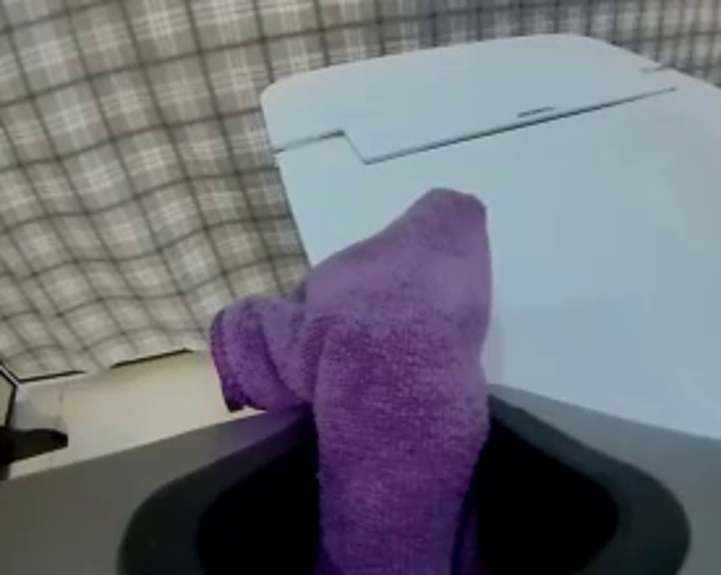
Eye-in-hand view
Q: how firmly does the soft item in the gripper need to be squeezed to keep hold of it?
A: gently but securely, it can't break
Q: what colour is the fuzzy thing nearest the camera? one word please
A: purple
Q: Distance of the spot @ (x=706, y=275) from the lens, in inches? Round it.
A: 5
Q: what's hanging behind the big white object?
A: a checked fabric
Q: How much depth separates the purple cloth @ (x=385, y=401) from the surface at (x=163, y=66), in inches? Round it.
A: 12
